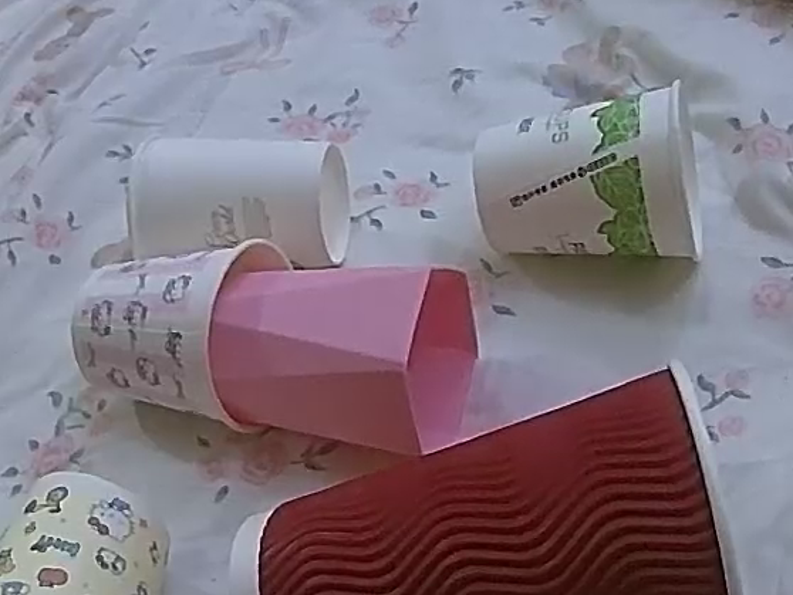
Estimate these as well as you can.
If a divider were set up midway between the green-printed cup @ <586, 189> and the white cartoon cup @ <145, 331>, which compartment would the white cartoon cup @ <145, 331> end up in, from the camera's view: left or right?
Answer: left
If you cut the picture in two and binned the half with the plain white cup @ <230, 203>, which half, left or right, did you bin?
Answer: left
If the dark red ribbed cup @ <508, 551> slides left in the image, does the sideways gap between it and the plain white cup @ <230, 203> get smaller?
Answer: yes
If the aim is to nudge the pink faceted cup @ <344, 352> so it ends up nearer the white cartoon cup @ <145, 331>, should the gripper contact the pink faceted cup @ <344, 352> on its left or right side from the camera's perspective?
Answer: right
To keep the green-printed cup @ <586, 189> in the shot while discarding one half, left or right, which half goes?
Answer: left
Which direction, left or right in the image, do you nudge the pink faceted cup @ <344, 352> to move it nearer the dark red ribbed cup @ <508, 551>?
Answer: right
